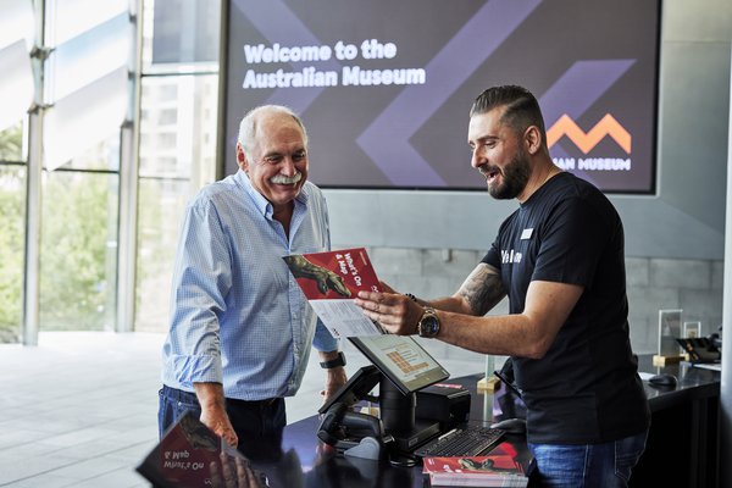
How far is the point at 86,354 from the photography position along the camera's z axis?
9.38m

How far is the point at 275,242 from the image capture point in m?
2.71

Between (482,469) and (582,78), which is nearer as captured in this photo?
(482,469)

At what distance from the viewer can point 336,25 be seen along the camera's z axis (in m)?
8.83

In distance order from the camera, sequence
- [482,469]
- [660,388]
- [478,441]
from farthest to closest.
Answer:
[660,388] → [478,441] → [482,469]

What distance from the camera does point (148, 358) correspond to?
9.20 meters

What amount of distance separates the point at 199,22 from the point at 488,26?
13.3 feet

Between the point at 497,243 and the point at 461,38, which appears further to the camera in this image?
the point at 461,38

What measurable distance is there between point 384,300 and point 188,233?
28.0 inches

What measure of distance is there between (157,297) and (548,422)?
953 cm

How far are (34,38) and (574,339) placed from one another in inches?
367

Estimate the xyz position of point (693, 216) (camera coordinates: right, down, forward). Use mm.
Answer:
(2800, -235, 7723)

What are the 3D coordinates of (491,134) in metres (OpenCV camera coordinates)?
(0.32, -0.28, 2.32)

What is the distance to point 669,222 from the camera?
7.80 meters

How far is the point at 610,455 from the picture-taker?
221cm

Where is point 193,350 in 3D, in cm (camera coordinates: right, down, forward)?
(-46, 28, 240)

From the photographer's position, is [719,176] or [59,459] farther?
[719,176]

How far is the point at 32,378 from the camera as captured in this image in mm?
7855

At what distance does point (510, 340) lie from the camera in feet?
7.03

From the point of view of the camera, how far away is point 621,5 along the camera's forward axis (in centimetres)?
773

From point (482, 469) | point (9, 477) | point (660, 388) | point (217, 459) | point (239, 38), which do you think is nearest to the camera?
point (217, 459)

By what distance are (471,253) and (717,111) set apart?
8.32 feet

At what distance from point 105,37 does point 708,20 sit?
677cm
